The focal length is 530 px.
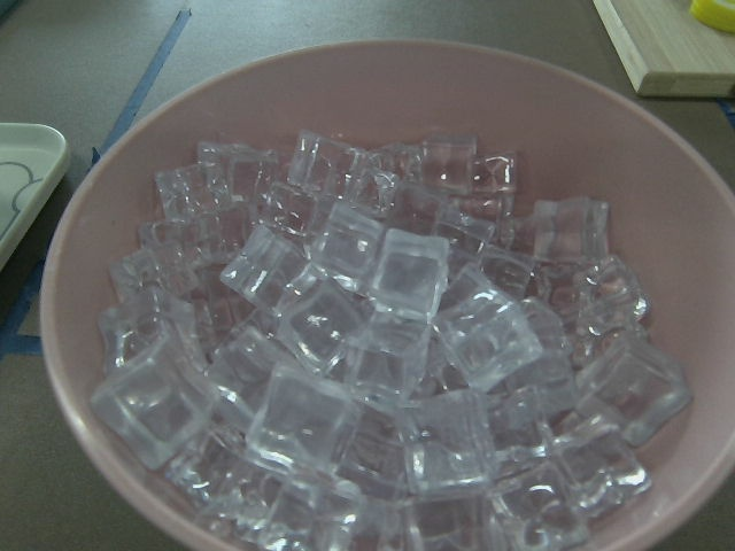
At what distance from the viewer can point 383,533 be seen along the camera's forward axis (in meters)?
0.131

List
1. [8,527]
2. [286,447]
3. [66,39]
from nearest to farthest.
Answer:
[286,447], [8,527], [66,39]

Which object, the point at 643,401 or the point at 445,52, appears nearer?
the point at 643,401

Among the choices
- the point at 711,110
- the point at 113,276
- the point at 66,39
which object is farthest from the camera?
the point at 66,39

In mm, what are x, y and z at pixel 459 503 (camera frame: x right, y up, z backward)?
(24, -58, -139)

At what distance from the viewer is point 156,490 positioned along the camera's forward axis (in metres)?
0.116

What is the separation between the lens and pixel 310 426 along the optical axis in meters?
0.142

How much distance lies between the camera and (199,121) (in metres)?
0.204

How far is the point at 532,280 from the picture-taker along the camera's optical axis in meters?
0.208

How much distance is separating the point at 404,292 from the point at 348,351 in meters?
0.027

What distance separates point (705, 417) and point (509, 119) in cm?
13.9

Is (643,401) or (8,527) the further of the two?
(8,527)

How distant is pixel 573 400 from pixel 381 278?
0.231 feet

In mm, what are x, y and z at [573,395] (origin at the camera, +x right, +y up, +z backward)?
(63, -36, -164)

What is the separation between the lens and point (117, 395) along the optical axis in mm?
129

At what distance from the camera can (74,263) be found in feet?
0.497

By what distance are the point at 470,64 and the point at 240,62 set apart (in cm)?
23.2

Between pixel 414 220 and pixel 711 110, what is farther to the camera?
pixel 711 110

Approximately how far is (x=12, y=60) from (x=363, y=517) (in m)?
0.442

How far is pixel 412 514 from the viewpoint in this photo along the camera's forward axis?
0.448 ft

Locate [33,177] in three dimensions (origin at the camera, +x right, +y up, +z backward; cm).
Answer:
(-19.6, 5.9, -31.2)

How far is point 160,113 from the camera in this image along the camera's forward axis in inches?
7.52

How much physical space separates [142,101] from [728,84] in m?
0.394
